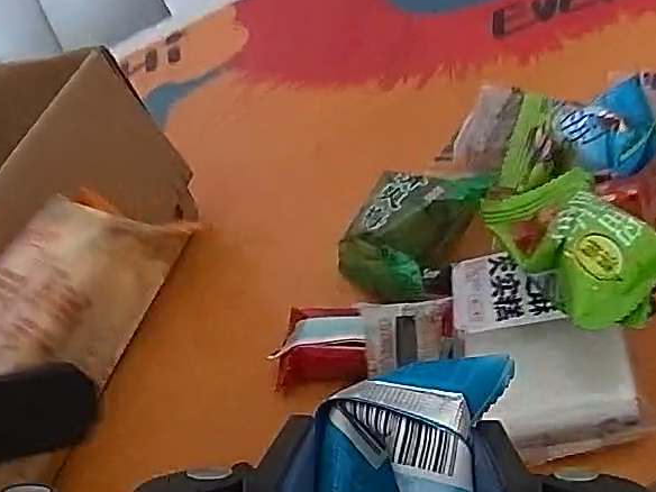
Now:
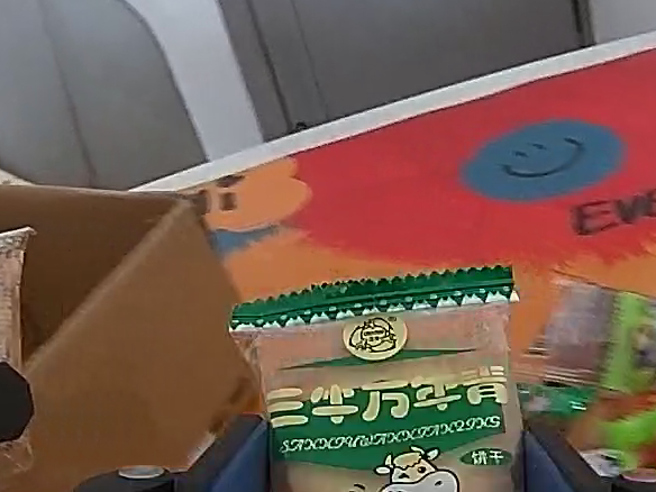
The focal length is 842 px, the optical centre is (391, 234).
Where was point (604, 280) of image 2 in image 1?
[517, 79]
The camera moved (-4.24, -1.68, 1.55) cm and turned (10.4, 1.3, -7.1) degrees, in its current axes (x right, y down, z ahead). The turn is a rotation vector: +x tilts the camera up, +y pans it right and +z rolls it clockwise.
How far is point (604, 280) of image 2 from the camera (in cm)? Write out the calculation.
Match in image 1: (517, 79)
Lens distortion: small
Without the rotation = (517, 79) rotated by (-10.4, -1.3, 7.1) degrees = (504, 249)
Disparity in x = 504 - 604 = -100 px
Pixels from centre = 504 - 391 = 113 px
Depth = (focal length · move right - pixels from centre · move ahead) / disparity = (842 · (-4.24) - 113 · 1.55) / (-100) = (-3570.08 - 175.15) / (-100) = -3745.23 / (-100) = 37.5 cm
